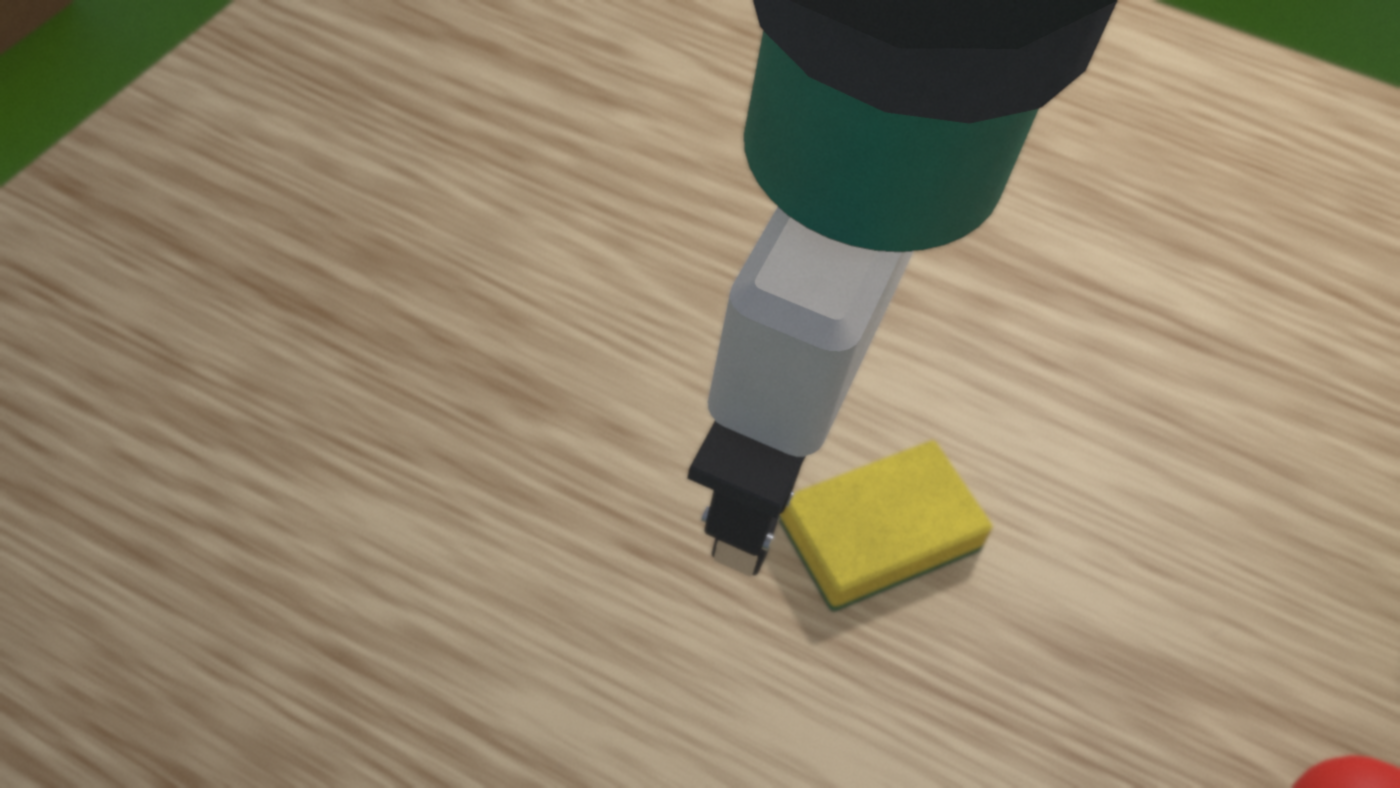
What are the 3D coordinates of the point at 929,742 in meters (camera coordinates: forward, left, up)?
(0.616, -0.108, -0.165)

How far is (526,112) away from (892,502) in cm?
37.2

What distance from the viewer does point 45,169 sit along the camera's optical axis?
2.618ft

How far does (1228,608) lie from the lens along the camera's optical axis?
66.7cm

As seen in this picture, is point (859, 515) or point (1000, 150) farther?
point (859, 515)

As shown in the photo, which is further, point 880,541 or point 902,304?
point 902,304

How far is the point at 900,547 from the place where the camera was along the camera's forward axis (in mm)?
647

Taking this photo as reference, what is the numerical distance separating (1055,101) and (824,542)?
408 mm

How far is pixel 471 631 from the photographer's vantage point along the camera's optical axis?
0.635 metres

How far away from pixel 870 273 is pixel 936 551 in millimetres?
400

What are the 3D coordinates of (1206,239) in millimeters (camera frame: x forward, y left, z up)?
(821, -319, 97)

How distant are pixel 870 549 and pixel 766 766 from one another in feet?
0.385

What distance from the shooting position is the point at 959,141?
0.246m

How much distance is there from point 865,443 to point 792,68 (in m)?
0.480

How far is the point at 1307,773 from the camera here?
0.579 meters

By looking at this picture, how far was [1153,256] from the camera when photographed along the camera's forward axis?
0.810 metres

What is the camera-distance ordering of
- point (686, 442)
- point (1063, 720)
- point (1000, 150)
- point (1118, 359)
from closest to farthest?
point (1000, 150) → point (1063, 720) → point (686, 442) → point (1118, 359)

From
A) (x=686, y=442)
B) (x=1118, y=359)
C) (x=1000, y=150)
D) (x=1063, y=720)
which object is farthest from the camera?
(x=1118, y=359)

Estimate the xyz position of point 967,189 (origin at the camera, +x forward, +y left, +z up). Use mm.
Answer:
(260, -53, 41)

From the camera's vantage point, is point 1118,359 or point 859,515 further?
point 1118,359

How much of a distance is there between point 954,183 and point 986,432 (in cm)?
48.4

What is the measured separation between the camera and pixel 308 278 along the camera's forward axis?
76.0 cm

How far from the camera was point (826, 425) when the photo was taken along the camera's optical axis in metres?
0.289
